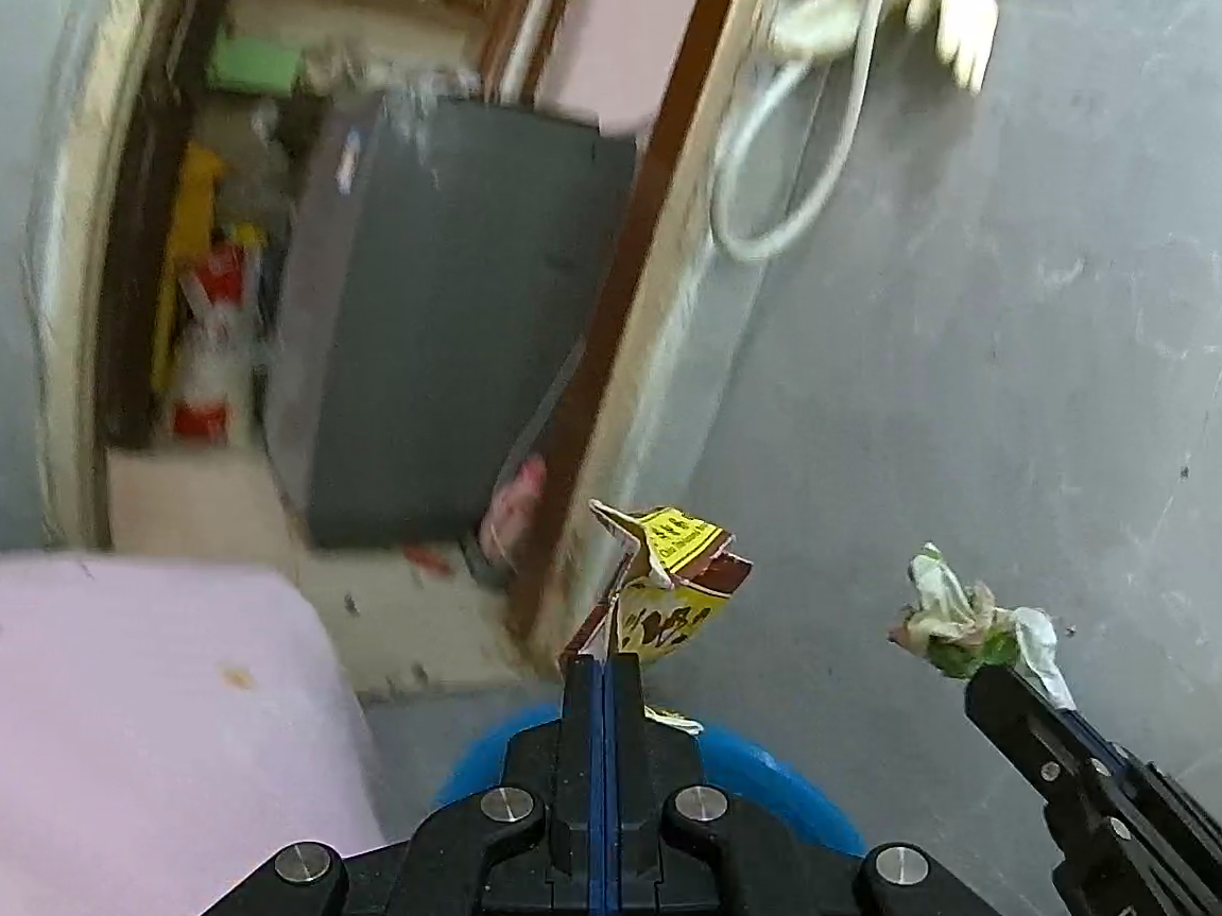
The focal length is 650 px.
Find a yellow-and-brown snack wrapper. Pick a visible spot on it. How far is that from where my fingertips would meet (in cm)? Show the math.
Where the fingertips would meet: at (591, 676), depth ≈ 13.1 cm
Yellow-and-brown snack wrapper: at (681, 569), depth ≈ 13.9 cm
Forward = object depth - fingertip depth = 13.9 - 13.1 = 0.8 cm
Right of the fingertips ≈ 1.9 cm
Down from the fingertips ≈ -2.1 cm
Total distance = sqrt(forward^2 + right^2 + down^2) = sqrt(0.8^2 + 1.9^2 + (-2.1)^2) = 2.9 cm
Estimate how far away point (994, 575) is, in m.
0.567
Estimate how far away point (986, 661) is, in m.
0.155
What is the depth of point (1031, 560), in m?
0.531
